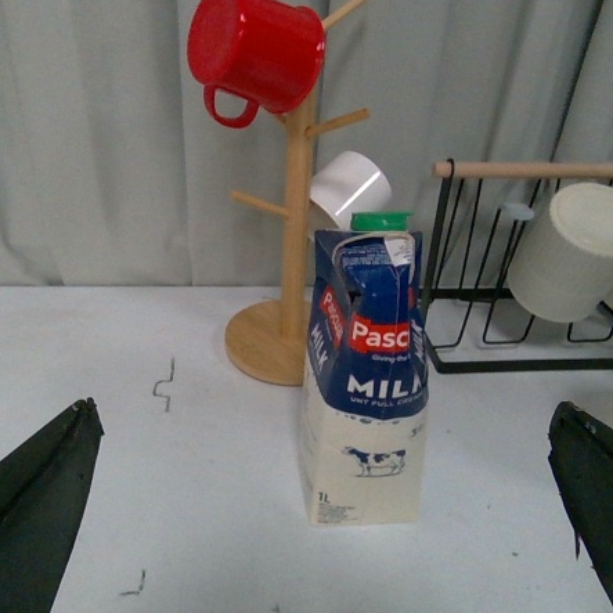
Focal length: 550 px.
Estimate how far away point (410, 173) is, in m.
0.541
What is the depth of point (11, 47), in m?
0.447
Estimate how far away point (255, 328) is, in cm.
54.0
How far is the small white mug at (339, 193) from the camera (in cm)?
47.8
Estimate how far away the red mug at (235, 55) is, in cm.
37.2
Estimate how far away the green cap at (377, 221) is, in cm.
29.0
